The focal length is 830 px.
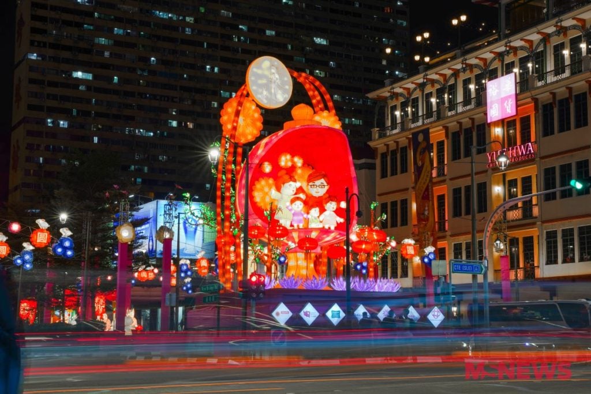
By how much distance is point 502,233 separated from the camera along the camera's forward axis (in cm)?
4897

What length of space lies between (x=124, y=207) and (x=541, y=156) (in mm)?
26915

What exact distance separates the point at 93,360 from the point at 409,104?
41.1 meters

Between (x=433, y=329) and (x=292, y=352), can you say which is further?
(x=433, y=329)

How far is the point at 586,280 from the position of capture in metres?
45.4

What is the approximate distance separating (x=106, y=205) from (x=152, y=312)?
34.1ft

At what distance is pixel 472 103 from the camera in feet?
181

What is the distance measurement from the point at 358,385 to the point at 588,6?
3694 centimetres

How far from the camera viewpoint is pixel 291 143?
45844mm

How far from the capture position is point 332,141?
46.8m

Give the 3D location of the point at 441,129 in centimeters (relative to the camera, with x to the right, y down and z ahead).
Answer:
(1015, -470, 5772)

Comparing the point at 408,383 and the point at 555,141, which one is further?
the point at 555,141

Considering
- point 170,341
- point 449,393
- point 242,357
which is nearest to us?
point 449,393

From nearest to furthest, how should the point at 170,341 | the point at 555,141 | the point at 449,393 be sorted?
the point at 449,393 → the point at 170,341 → the point at 555,141

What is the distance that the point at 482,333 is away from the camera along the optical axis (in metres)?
29.1

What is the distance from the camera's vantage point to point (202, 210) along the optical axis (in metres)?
51.7

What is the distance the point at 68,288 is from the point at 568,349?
4321 cm

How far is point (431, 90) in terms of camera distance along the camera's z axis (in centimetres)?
5969

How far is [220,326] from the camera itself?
4206 centimetres

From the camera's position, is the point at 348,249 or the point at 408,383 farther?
the point at 348,249

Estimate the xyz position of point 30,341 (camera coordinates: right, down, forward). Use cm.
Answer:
(-1198, 653, 3753)

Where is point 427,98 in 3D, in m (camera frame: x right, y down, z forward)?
(9.57, -7.12, 60.12)

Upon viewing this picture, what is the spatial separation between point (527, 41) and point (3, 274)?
49.9 metres
